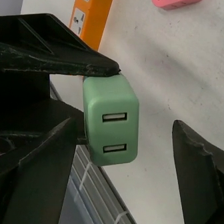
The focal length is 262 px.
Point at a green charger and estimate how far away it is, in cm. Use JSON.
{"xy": [111, 129], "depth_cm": 13.0}
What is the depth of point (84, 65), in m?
0.147
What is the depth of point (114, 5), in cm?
36.4
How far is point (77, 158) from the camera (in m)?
0.460
